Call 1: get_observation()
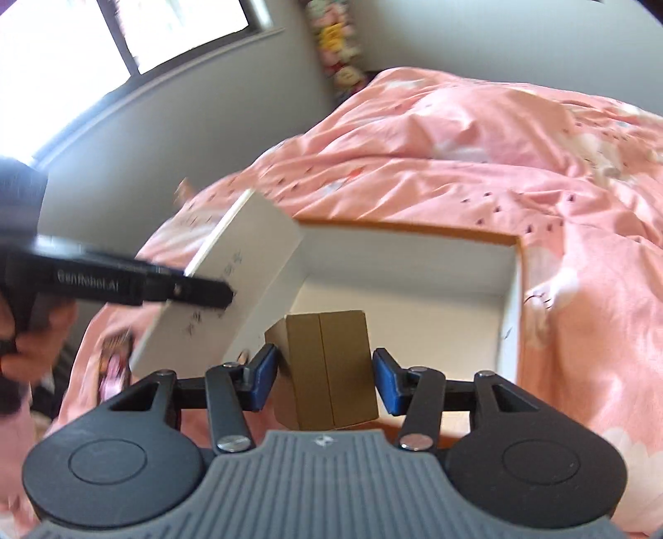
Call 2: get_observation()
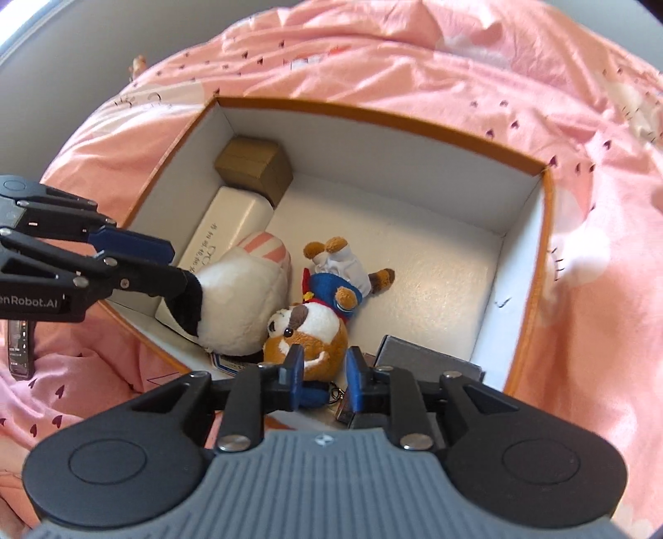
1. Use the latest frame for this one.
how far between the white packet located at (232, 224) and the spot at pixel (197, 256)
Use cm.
I'd say 4.7 cm.
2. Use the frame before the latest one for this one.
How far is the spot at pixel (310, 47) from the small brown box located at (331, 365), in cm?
Around 217.9 cm, point to point.
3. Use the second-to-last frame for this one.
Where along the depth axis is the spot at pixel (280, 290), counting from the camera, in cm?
The spot at pixel (280, 290) sits about 42.4 cm away.
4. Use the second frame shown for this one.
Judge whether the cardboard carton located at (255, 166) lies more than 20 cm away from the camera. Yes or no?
Yes
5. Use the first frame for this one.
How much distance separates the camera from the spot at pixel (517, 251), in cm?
Depth: 27.7 cm.
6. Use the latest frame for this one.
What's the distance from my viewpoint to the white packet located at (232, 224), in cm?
29.0 cm or so.
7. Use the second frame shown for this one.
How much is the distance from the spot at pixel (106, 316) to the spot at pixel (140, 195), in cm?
roughly 13.8 cm
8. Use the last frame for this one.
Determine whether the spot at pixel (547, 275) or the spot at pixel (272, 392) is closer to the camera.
The spot at pixel (272, 392), it seems.
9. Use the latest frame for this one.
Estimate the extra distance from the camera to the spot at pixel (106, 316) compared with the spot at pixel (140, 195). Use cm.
4.4 cm.
